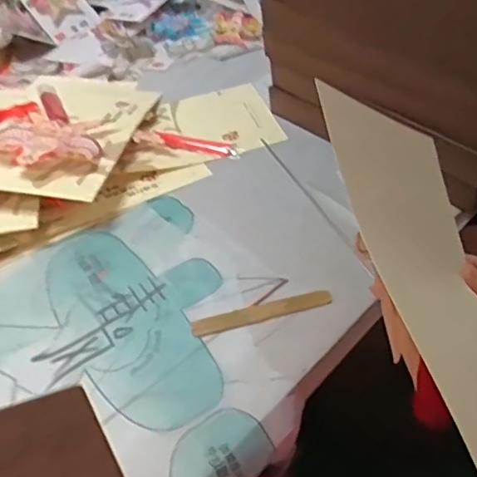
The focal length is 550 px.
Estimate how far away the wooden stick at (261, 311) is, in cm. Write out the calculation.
Edges: (191, 330), (331, 295)
True size ~ 15.1 cm
Size in the image = sqrt((331 - 191)**2 + (330 - 295)**2) = 144 px
Depth = focal length * true size / size in the image = 550 * 15.1 / 144 = 57.7 cm
